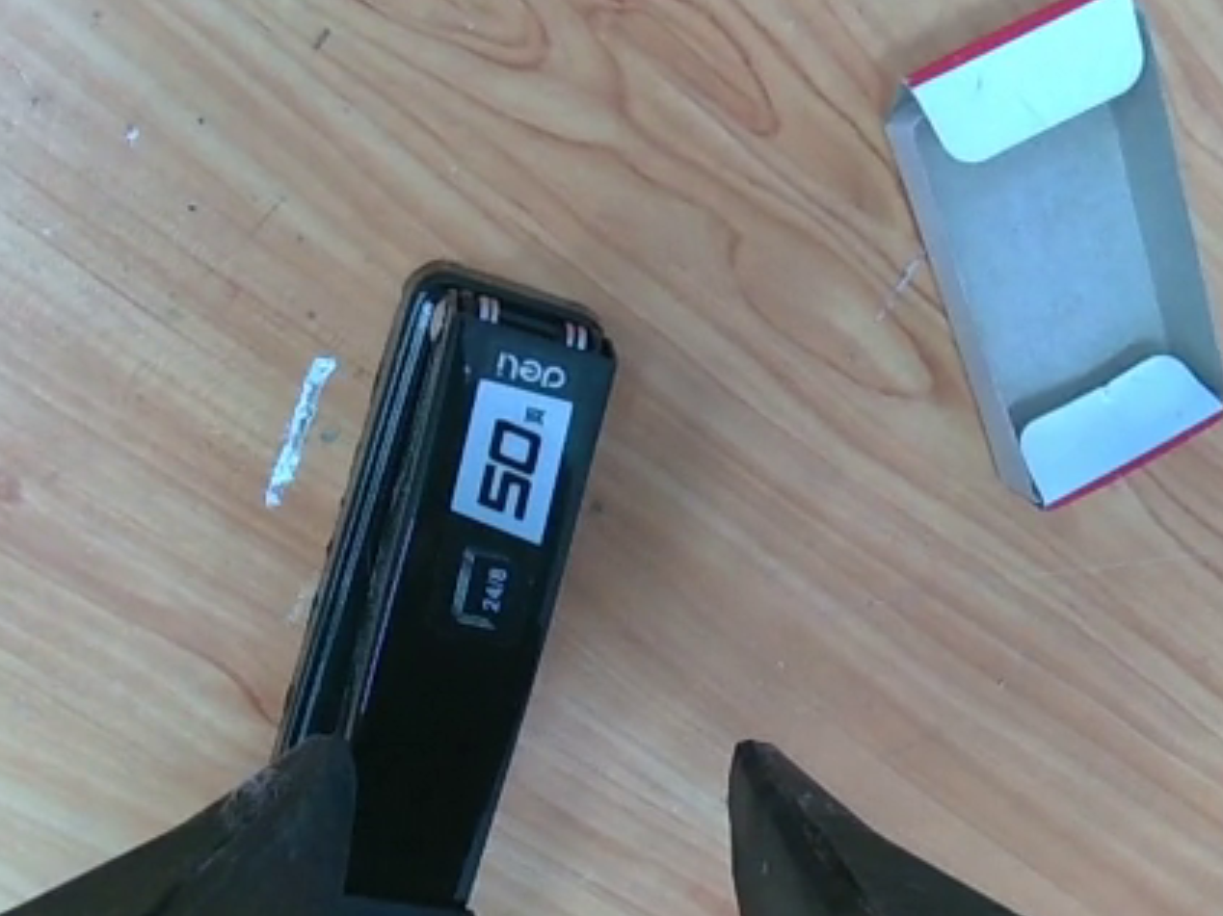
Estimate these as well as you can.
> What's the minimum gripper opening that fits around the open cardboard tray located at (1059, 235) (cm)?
4.3 cm.
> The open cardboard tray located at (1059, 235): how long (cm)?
7.5 cm.
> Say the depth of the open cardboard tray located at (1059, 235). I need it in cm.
18.9 cm.
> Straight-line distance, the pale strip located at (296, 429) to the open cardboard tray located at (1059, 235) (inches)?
5.2 in.
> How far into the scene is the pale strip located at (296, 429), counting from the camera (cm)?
18.1 cm.
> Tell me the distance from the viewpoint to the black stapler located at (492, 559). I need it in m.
0.161 m.
